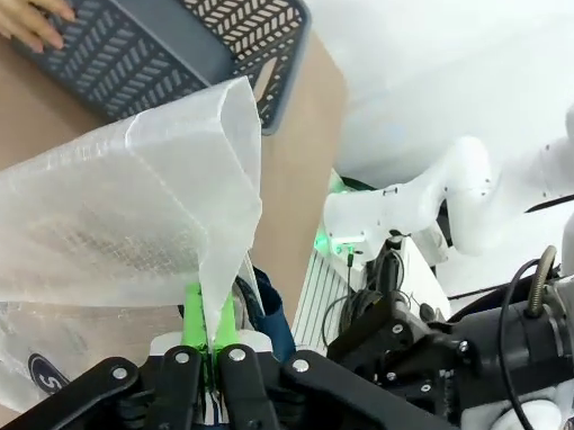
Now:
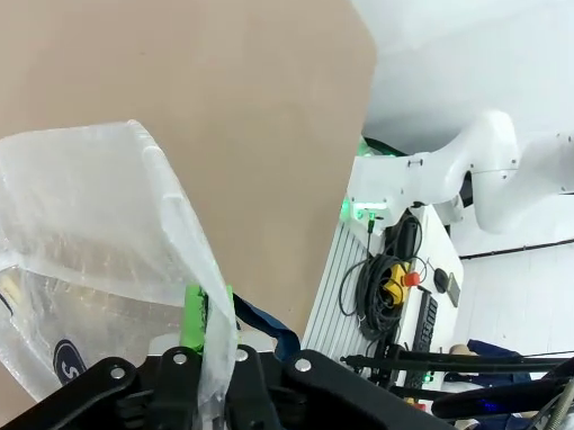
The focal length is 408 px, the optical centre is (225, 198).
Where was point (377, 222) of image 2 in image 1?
[356, 256]
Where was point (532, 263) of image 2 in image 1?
hidden
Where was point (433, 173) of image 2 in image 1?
[408, 201]
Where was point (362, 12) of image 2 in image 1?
[337, 57]
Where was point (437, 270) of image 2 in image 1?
[422, 305]
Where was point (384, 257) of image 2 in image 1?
[366, 292]
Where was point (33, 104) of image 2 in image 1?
[15, 114]
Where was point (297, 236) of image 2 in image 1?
[272, 259]
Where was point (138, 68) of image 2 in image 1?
hidden
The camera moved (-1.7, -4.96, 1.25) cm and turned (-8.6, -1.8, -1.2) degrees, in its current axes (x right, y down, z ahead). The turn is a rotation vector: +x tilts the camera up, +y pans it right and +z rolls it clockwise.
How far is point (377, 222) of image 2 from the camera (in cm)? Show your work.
Match in image 1: (356, 256)
Lens distortion: too large to triangulate
Depth by eye ≈ 89.6 cm
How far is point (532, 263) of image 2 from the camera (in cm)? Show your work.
Match in image 1: hidden, so can't triangulate
Depth by eye ≈ 182.1 cm
